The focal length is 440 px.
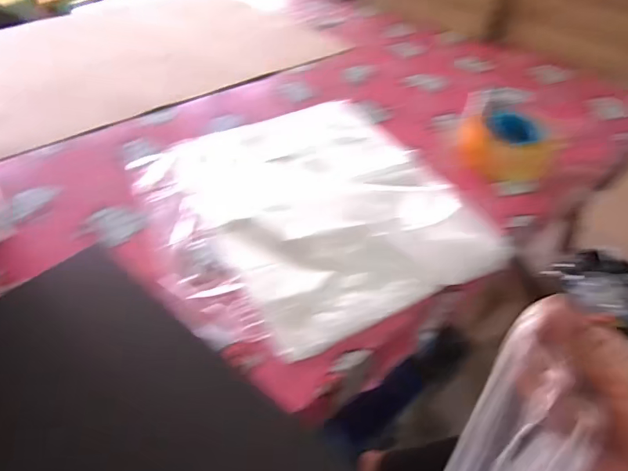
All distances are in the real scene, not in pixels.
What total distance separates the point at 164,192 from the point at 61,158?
202mm

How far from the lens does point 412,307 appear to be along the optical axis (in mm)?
487

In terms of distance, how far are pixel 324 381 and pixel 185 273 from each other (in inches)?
8.34

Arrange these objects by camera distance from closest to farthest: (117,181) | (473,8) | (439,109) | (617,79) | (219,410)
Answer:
(219,410) → (117,181) → (439,109) → (617,79) → (473,8)

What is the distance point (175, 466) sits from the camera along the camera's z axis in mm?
567

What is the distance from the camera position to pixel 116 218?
0.57 metres

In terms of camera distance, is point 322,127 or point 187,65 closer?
point 322,127

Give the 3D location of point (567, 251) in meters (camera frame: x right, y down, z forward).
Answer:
(0.873, 0.055, 1.516)

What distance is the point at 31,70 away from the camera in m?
0.81

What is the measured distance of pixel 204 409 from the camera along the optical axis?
24.07 inches

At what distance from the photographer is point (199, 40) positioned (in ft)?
3.48

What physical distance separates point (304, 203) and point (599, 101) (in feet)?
2.13

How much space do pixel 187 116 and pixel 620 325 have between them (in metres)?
1.15

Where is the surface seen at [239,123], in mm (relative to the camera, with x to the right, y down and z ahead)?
(-128, -191, 754)

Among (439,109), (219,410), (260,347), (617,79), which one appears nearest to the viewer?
(260,347)

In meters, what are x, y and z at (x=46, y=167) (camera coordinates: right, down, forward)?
(-0.402, -0.102, 0.660)

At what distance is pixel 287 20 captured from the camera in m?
1.16

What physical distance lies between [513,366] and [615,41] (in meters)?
0.92

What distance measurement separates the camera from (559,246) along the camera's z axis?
1.49 m

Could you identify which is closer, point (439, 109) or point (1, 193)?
point (1, 193)

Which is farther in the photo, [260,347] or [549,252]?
[549,252]

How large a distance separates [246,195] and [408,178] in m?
0.24

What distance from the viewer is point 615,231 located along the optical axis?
166.6cm
